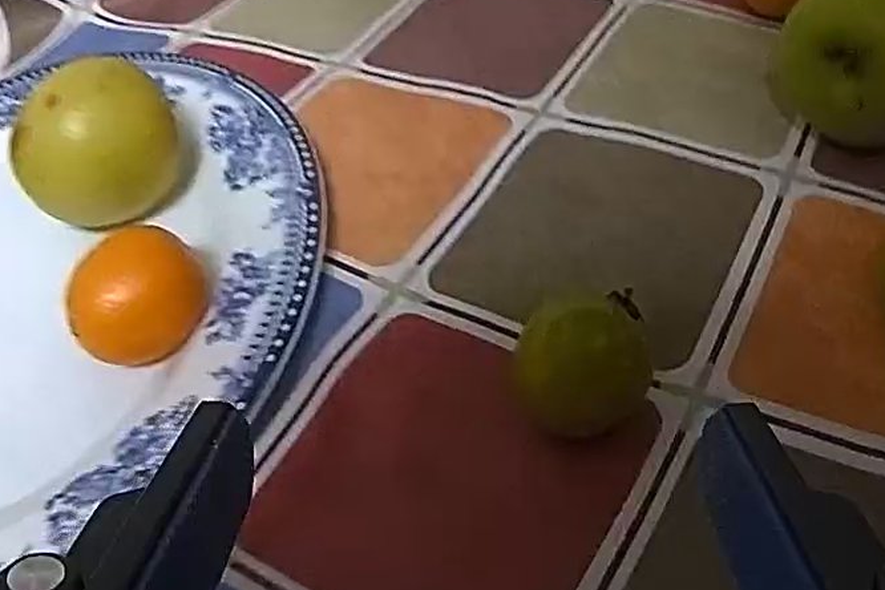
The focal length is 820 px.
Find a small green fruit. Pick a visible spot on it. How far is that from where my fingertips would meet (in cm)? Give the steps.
Where the fingertips would meet: pixel (472, 418), depth: about 13.1 cm
Small green fruit: pixel (585, 367), depth: about 15.3 cm
Forward = object depth - fingertip depth = 15.3 - 13.1 = 2.2 cm
Right of the fingertips: about 2.1 cm
Down from the fingertips: about -0.4 cm
Distance = sqrt(forward^2 + right^2 + down^2) = sqrt(2.2^2 + 2.1^2 + (-0.4)^2) = 3.1 cm
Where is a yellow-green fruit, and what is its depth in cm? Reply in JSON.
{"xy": [97, 150], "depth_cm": 20.2}
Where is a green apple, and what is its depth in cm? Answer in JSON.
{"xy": [857, 55], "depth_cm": 19.4}
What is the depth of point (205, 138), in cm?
24.2
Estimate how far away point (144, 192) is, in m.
0.215
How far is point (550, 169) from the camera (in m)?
0.226
